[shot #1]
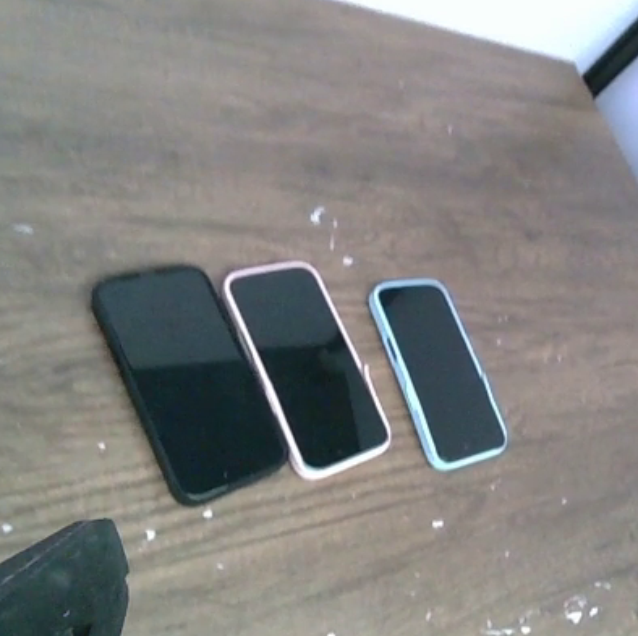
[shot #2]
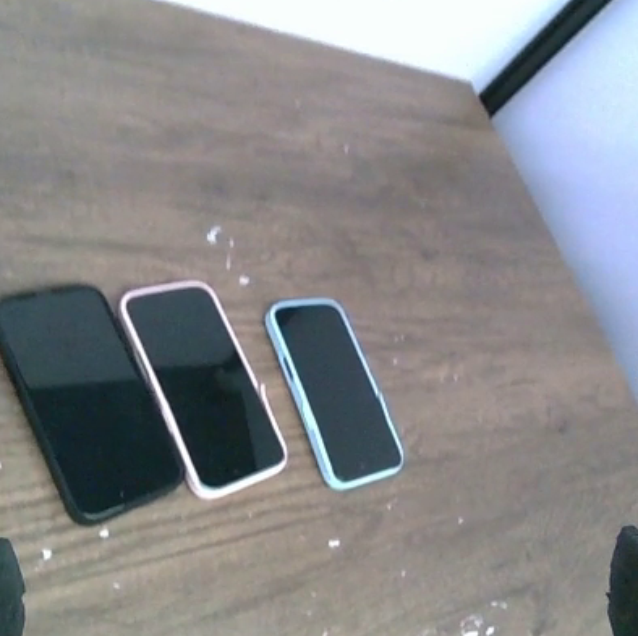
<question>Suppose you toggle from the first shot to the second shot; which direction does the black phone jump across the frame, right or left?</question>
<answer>left</answer>
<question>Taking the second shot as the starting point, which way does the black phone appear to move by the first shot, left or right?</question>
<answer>right</answer>
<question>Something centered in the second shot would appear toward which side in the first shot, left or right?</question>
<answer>right</answer>
